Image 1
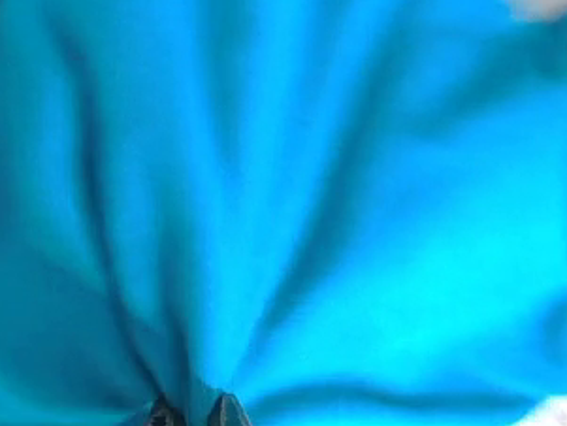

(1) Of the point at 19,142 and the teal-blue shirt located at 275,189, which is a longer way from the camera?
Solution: teal-blue shirt located at 275,189
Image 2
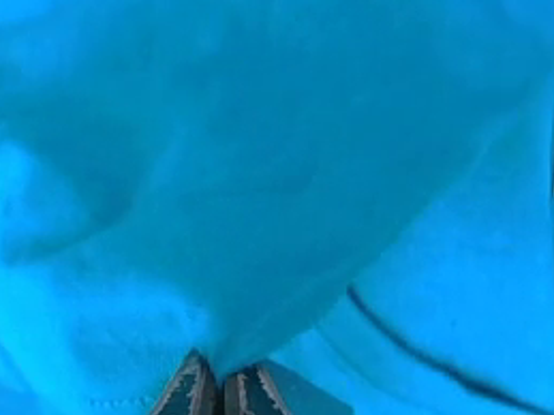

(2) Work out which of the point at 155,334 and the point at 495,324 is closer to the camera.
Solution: point at 155,334
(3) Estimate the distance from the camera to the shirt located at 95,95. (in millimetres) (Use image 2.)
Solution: 258
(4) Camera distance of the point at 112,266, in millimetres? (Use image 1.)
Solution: 135
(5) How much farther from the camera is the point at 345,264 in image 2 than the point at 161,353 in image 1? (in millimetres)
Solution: 94
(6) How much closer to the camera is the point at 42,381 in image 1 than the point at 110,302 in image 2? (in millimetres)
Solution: 71
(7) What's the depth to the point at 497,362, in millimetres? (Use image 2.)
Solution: 263
